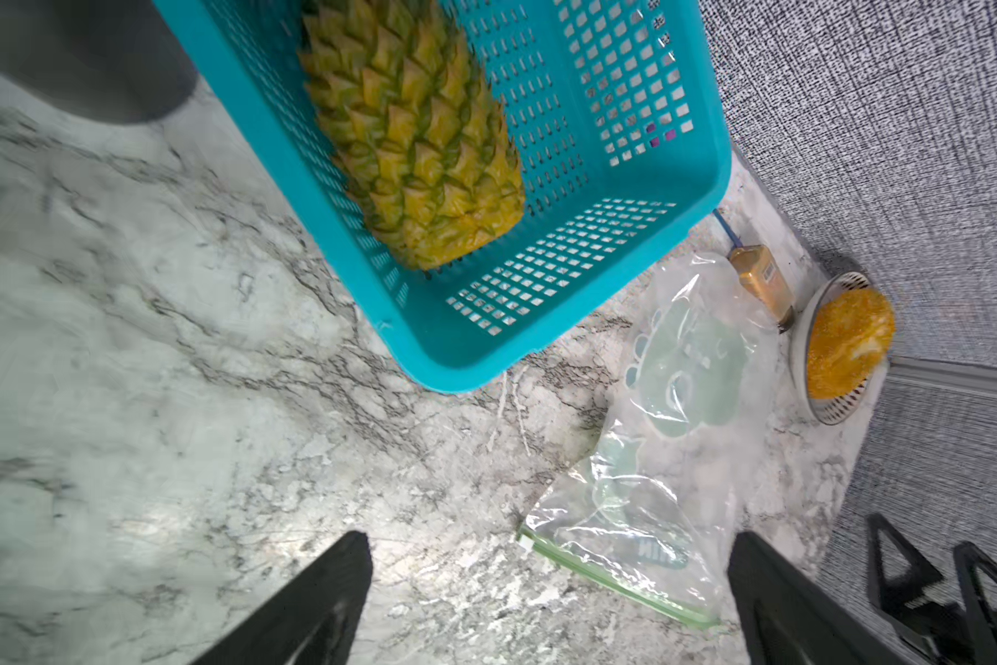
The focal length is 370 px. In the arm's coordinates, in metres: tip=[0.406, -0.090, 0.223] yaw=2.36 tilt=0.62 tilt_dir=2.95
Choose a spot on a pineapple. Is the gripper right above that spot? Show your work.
Pineapple: at (411, 116)
Where the gripper would land: (396, 373)
Gap right in the picture: about -0.002 m
Gap up in the picture: about 0.136 m
Picture right, in the arm's axes = (cos(yaw), sin(yaw)) = (cos(2.36), sin(2.36)) = (-0.710, 0.704)
Picture up, in the arm's axes = (-sin(yaw), cos(yaw)) = (-0.704, -0.710)
Move = gap right * picture right + gap up * picture up = -0.002 * (-0.710, 0.704) + 0.136 * (-0.704, -0.710) = (-0.094, -0.098) m
Goal = tip + move = (0.406, -0.090) + (-0.094, -0.098) = (0.312, -0.188) m
Distance to move = sqrt((-0.094)^2 + (-0.098)^2) = 0.136 m
Lined up (within 0.02 m)? 0.136 >= 0.02, so no
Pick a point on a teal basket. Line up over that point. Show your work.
Teal basket: at (600, 70)
Where the gripper would land: (396, 373)
Gap right in the picture: about 0.155 m
Gap up in the picture: about 0.216 m
Picture right, in the arm's axes = (cos(yaw), sin(yaw)) = (cos(2.36), sin(2.36)) = (-0.710, 0.704)
Picture up, in the arm's axes = (-sin(yaw), cos(yaw)) = (-0.704, -0.710)
Move = gap right * picture right + gap up * picture up = 0.155 * (-0.710, 0.704) + 0.216 * (-0.704, -0.710) = (-0.262, -0.044) m
Goal = tip + move = (0.406, -0.090) + (-0.262, -0.044) = (0.144, -0.134) m
Distance to move = sqrt((-0.262)^2 + (-0.044)^2) = 0.266 m
Lined up already (within 0.02 m)? 0.266 >= 0.02, so no
